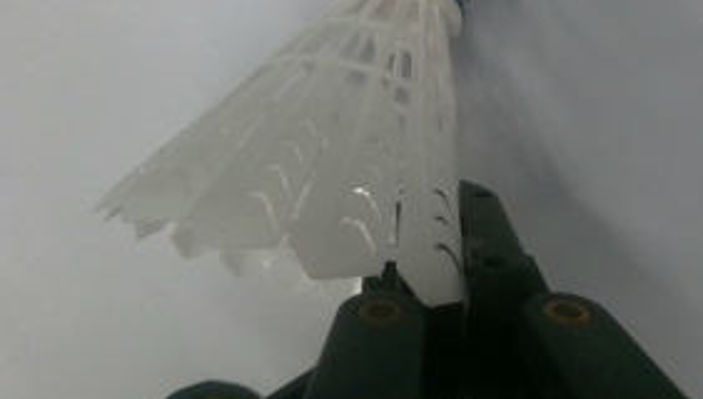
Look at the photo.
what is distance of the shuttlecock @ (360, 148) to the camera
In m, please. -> 0.070
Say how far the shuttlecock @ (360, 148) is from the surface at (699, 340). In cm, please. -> 9.9
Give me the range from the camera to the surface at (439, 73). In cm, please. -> 7.6
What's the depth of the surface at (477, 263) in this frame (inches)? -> 3.0
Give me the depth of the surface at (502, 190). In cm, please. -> 12.1
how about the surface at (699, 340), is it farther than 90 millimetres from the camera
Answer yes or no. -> yes
